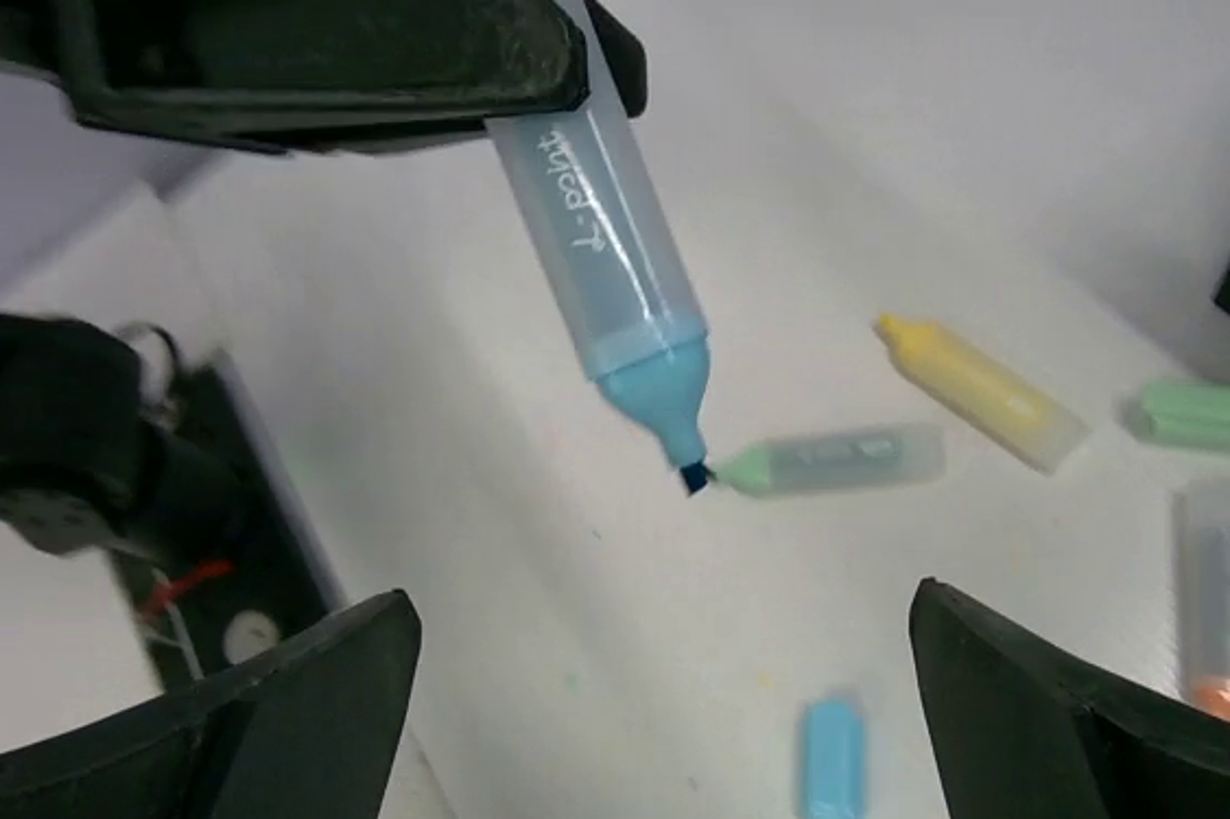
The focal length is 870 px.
The longest measurement of the yellow highlighter at (947, 368) is around four inches.
For the yellow highlighter at (947, 368), the width is one inch.
From the look of it, the green marker at (899, 455) is fourteen inches from the camera.
The green cap at (1185, 413) lies at roughly thirteen inches from the camera.
Looking through the camera, the yellow highlighter at (947, 368) is about fourteen inches away.
